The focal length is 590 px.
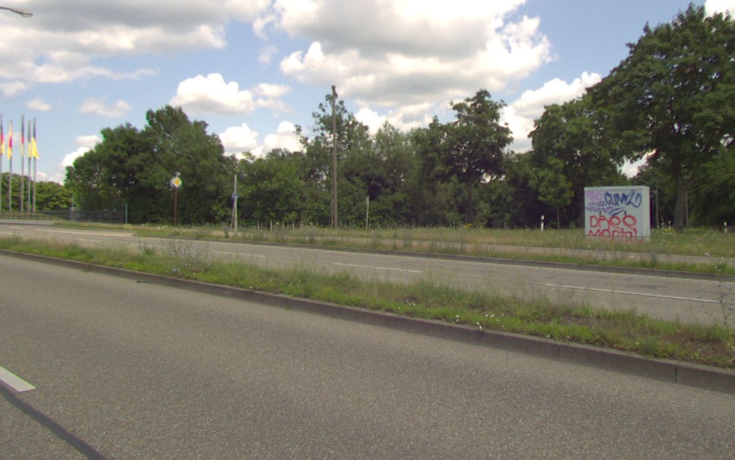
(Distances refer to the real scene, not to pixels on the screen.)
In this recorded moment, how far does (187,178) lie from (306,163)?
11193 millimetres

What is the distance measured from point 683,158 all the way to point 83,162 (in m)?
48.1

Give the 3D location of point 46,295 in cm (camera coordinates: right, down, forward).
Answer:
(-516, 100, 1000)

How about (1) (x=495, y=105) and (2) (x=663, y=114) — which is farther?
(1) (x=495, y=105)

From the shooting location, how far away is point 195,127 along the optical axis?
2003 inches

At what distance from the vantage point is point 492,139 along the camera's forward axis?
1621 inches

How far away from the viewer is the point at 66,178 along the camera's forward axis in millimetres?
56368

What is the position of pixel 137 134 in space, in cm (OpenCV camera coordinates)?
(-1977, -808, 5203)

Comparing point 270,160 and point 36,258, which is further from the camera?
point 270,160

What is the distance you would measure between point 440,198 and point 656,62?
62.9ft

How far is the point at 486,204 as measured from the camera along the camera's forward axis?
53.4 m

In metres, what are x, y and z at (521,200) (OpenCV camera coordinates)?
(17.72, -3.34, 67.46)

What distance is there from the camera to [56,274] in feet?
42.3

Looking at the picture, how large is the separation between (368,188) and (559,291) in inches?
1467

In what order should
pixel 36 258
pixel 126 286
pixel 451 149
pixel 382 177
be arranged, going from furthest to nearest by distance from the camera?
pixel 382 177 → pixel 451 149 → pixel 36 258 → pixel 126 286

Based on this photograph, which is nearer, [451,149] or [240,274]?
[240,274]

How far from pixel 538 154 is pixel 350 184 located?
82.3 feet

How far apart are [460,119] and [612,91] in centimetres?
1082

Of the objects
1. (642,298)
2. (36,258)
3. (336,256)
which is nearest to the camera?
(642,298)

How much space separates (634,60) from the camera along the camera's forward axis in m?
36.6

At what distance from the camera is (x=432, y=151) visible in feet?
133

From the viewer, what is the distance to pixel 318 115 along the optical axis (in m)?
61.8

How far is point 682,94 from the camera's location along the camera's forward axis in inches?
1342
